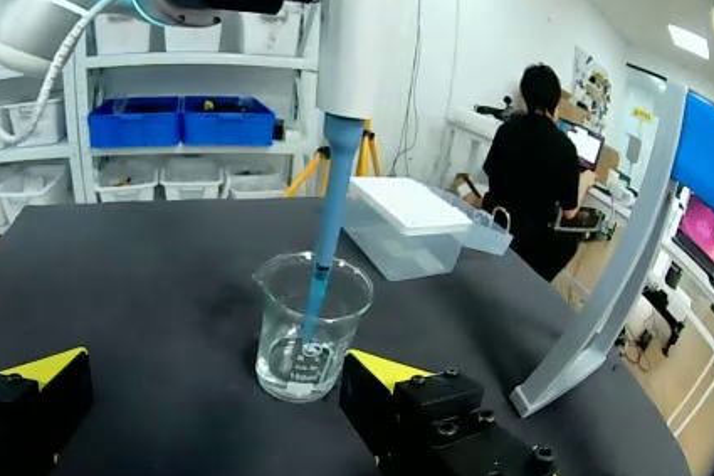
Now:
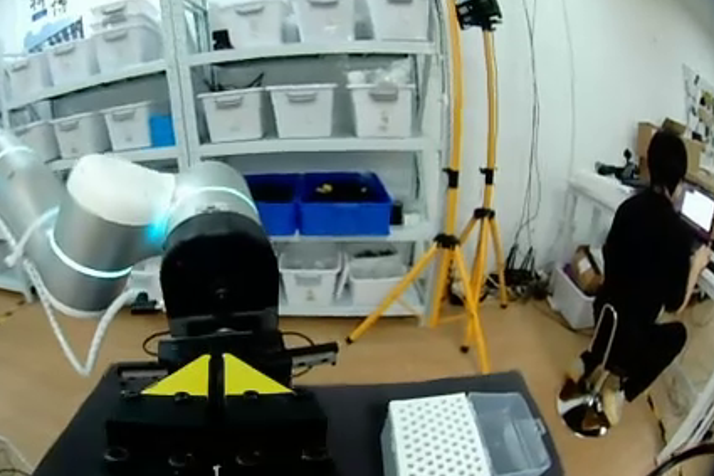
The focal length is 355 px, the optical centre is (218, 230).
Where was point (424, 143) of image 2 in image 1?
[307, 64]
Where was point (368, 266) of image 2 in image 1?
[249, 182]
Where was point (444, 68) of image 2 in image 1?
out of view
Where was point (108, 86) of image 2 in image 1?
out of view
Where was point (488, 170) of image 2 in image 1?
hidden
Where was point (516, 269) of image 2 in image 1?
hidden
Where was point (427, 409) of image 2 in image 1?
[385, 183]
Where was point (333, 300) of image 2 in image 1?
hidden
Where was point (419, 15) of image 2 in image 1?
out of view
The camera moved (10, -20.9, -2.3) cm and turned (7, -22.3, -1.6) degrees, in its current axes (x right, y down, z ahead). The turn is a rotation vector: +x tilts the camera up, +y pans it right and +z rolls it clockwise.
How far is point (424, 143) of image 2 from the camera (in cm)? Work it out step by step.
Same point in image 1: (307, 64)
Lens distortion: too large to triangulate
Estimated depth ≈ 130.8 cm
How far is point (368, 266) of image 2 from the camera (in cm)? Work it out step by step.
Same point in image 1: (249, 182)
Lens distortion: too large to triangulate
Estimated depth ≈ 174.0 cm
